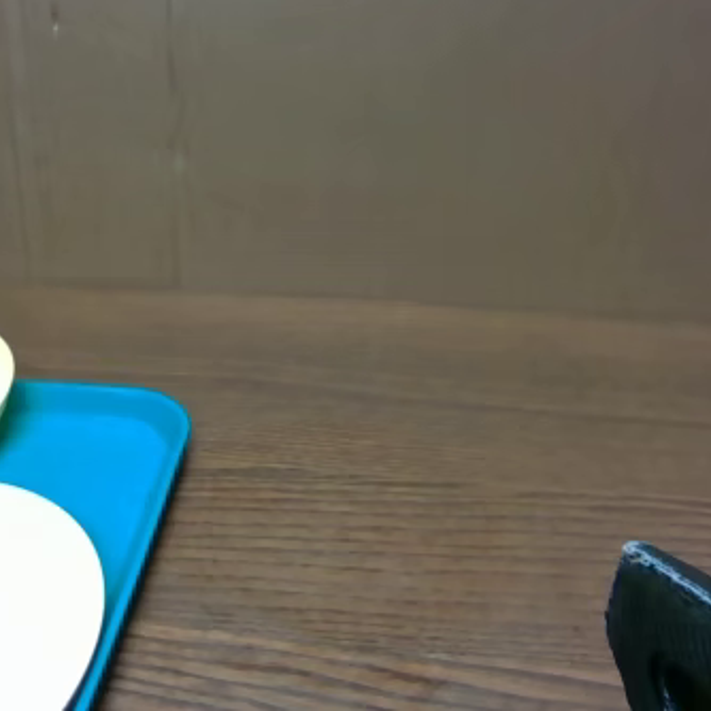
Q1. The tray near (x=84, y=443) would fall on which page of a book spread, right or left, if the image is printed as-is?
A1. left

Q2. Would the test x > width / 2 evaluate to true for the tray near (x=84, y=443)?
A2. no

